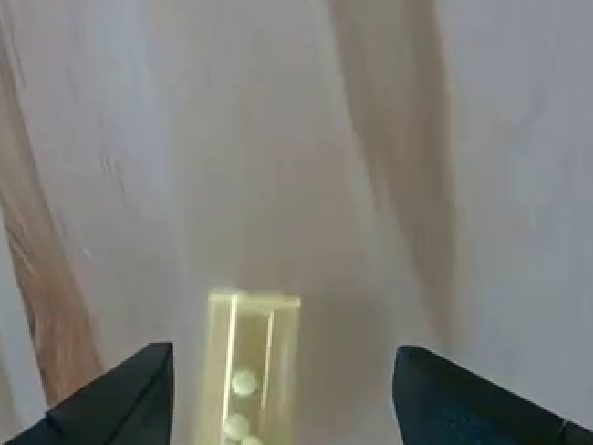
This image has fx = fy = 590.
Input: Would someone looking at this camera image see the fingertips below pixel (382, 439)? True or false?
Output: False.
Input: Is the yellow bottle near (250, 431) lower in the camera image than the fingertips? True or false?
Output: True.
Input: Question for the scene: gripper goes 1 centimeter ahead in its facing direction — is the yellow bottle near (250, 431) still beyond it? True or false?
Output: True.
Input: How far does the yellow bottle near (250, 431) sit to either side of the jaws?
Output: Just about 0.8 centimeters to the left.
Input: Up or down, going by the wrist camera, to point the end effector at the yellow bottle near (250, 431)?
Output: Go down.
